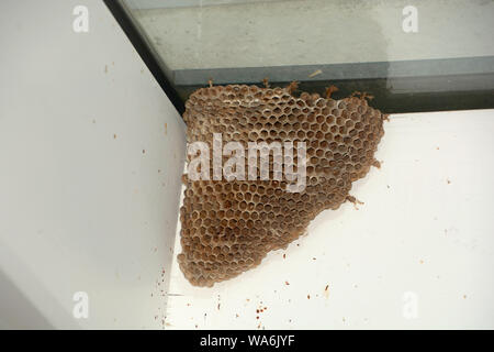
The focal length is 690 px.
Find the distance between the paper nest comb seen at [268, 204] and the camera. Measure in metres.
0.499
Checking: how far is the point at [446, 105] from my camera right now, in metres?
0.524
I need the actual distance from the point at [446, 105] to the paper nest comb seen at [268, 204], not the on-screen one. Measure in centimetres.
15.7
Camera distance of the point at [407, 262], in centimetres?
48.8
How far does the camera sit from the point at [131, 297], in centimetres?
45.8
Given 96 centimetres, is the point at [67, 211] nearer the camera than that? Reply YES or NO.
YES
